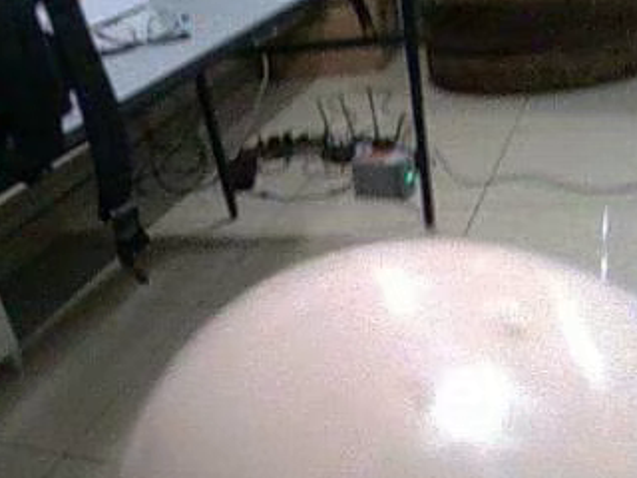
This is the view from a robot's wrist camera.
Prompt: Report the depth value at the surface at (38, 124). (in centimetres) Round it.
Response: Roughly 65 centimetres.

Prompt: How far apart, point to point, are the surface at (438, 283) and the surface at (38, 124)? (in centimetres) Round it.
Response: Roughly 64 centimetres.

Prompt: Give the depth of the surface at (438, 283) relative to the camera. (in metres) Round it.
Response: Roughly 0.07 metres.

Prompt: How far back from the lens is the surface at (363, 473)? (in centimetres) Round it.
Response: Roughly 5 centimetres.

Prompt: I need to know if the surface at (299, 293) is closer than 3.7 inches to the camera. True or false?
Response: True.

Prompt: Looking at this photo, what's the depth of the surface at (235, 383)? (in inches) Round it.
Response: Roughly 2 inches.

